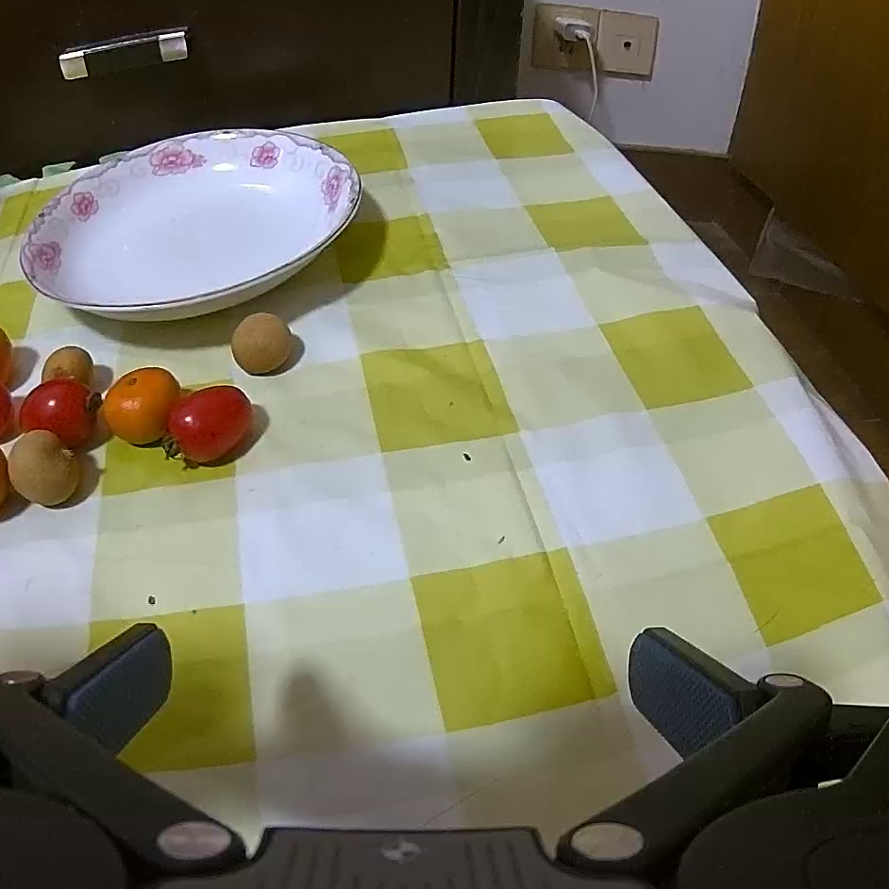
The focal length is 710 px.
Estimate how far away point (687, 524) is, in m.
0.24
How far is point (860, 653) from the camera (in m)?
0.20
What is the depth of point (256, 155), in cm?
38.7
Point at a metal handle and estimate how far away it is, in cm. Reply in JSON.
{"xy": [159, 46], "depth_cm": 38.0}
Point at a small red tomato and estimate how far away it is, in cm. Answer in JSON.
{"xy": [207, 421], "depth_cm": 25.4}
